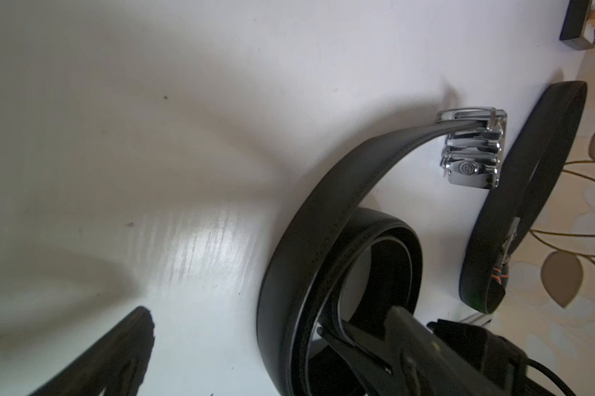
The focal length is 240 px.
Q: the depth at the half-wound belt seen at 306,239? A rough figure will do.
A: around 13 centimetres
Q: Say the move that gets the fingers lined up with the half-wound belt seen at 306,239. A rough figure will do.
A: right 2 centimetres and up 0 centimetres
